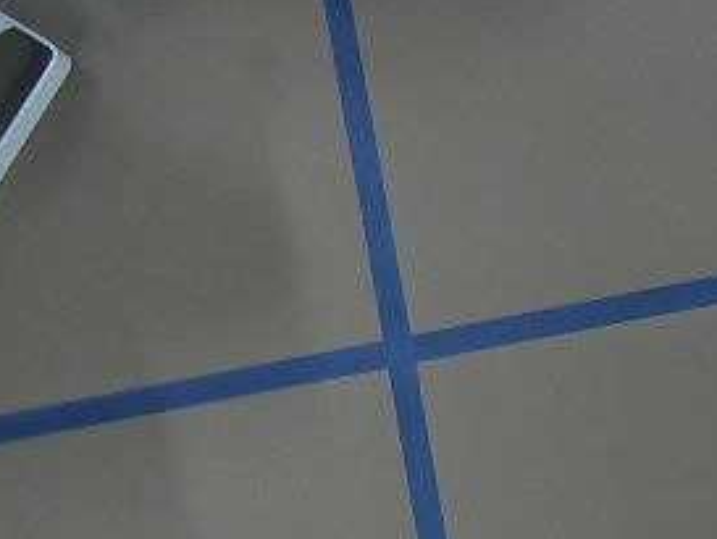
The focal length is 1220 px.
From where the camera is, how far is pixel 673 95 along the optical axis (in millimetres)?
432

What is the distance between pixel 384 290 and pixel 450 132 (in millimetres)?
62

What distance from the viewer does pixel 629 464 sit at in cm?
42.4

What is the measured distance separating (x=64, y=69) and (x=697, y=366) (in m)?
0.254

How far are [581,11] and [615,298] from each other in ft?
0.348

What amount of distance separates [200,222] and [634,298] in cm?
15.9

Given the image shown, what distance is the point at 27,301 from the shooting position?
18.11 inches

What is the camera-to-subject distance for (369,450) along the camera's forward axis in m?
0.438

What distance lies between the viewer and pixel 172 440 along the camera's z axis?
448mm

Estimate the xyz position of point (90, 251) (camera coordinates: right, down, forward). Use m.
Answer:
(-0.096, -0.007, 0.458)

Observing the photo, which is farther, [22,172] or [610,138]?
[22,172]

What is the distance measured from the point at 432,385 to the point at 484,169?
0.262 ft

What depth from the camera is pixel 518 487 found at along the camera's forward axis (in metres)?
0.429

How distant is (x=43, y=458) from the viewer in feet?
1.491

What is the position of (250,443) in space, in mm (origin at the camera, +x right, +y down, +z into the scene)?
(-37, 61, 444)

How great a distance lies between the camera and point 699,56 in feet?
1.418

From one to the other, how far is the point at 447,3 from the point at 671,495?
19.5cm

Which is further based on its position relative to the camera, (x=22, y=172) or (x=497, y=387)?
(x=22, y=172)

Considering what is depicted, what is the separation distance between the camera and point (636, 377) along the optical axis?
426 millimetres

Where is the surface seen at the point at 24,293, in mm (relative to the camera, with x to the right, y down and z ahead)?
(-119, 8, 460)

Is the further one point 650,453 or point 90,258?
point 90,258
